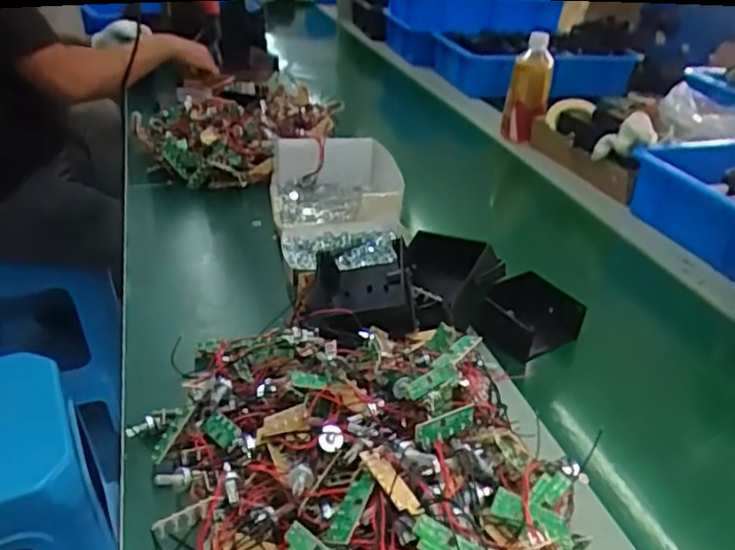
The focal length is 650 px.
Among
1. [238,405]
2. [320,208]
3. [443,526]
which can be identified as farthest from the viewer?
[320,208]

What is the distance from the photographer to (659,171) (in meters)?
0.868

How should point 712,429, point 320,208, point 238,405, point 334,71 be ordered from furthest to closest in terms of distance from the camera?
point 334,71 > point 320,208 > point 712,429 > point 238,405

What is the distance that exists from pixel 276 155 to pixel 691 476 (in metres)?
0.684

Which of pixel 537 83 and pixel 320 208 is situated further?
pixel 537 83

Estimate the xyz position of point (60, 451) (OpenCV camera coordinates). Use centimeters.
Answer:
(-38.9, 22.4, 81.9)

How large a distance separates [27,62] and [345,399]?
0.859m

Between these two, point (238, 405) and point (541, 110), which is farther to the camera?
point (541, 110)

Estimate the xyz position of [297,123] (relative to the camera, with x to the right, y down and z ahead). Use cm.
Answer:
(-11.6, -25.2, 107.5)

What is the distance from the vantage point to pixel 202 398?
51.3cm

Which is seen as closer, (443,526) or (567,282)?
(443,526)

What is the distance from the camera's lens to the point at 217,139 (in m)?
0.901

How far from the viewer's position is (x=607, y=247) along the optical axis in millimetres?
1000

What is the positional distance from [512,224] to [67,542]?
87.7 cm

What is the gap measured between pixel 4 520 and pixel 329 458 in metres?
0.586

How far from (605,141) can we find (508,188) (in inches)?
10.52

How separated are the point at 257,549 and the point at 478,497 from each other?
0.457 feet

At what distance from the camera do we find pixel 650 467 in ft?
2.616

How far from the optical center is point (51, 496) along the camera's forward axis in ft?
2.675

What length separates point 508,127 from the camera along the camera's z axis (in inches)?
45.35

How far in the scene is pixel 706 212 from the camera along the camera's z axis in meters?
0.804

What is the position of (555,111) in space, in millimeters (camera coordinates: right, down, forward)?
(331, -289, 1138)

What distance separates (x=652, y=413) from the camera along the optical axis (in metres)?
0.805
